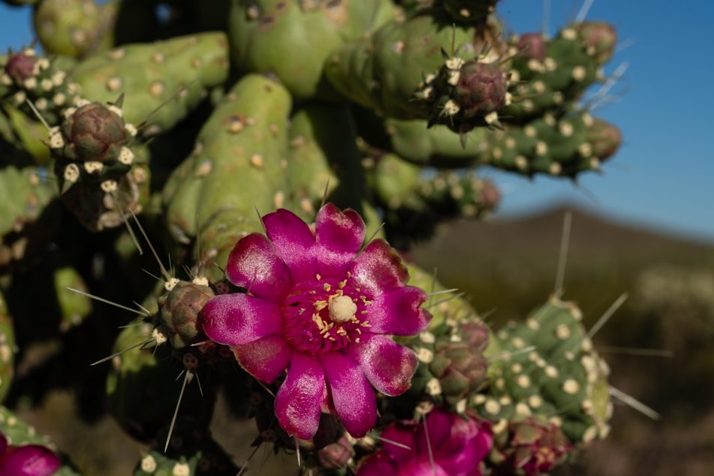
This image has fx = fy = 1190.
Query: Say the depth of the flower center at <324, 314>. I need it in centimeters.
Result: 26.9 cm.
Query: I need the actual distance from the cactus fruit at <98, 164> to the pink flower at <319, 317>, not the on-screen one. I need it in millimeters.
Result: 75 mm.
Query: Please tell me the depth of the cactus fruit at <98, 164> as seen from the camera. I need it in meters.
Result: 0.301 m.
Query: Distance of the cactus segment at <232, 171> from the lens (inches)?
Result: 12.9 in.
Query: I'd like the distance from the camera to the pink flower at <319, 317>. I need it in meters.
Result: 0.268 m.
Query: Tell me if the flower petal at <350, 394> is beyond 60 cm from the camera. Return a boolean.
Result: False
